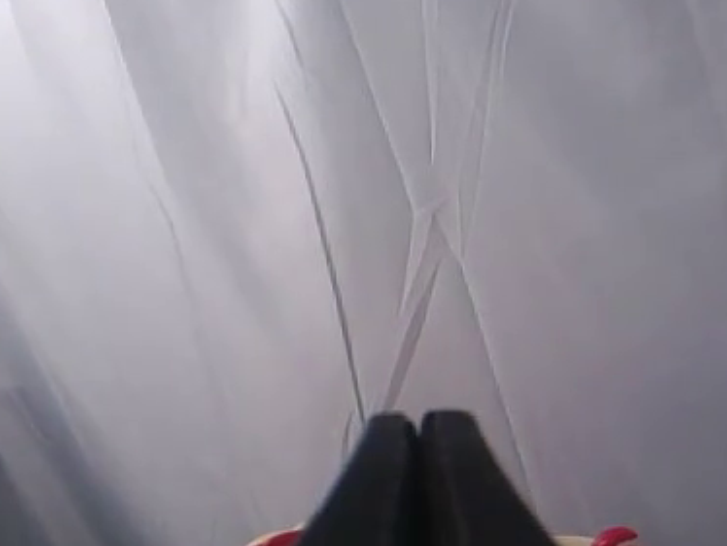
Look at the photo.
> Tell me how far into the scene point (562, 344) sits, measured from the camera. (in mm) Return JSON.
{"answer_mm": 829}
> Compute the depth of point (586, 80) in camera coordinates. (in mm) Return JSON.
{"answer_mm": 789}
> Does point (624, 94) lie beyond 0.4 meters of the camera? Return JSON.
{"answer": true}
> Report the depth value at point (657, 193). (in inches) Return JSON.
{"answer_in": 30.7}
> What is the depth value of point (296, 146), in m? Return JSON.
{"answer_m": 0.906}
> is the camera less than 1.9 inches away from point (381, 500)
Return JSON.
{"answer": false}
